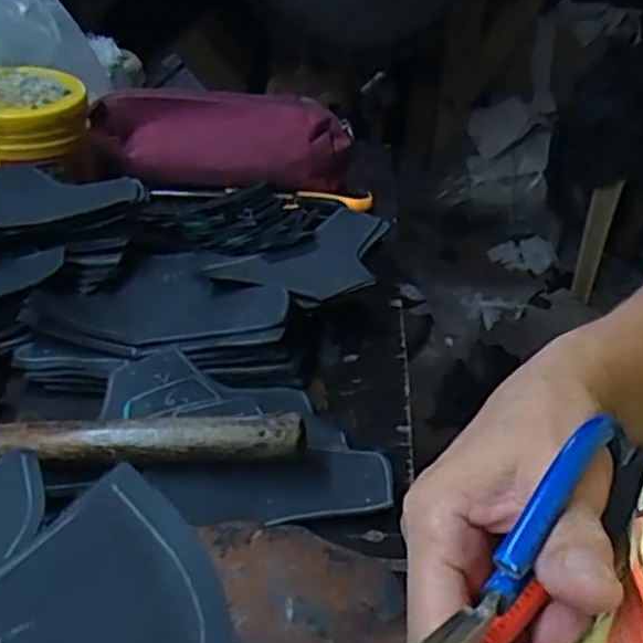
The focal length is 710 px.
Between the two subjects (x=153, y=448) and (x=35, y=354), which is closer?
(x=153, y=448)

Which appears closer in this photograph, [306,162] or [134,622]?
[134,622]

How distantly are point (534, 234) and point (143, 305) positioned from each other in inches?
66.55

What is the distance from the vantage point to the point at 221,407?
383 mm

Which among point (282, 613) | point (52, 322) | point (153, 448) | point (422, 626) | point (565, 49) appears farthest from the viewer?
point (565, 49)

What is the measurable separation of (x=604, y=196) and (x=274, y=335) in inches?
57.09

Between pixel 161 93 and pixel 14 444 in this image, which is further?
pixel 161 93

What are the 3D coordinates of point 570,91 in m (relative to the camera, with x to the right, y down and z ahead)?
(0.604, -0.559, 1.710)

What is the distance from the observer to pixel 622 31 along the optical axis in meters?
1.743

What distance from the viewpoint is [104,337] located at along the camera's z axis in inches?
16.39

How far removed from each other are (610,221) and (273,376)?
147.9cm

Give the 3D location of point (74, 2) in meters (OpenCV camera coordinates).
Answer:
(-0.685, -0.886, 1.996)

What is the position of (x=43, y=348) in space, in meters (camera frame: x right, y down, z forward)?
(-0.158, 0.015, 0.412)

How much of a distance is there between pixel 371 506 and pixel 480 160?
1.706 meters

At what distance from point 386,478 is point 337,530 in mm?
35

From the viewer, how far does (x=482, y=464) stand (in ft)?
0.784

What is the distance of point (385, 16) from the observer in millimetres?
1386

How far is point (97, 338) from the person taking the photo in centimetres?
41.5

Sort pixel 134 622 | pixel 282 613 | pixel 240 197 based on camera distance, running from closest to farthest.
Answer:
pixel 134 622 < pixel 282 613 < pixel 240 197

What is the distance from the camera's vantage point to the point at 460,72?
1.786 meters

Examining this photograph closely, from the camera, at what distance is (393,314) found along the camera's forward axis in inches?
19.25

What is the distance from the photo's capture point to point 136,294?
0.447 m

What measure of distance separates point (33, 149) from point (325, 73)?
3.782 ft
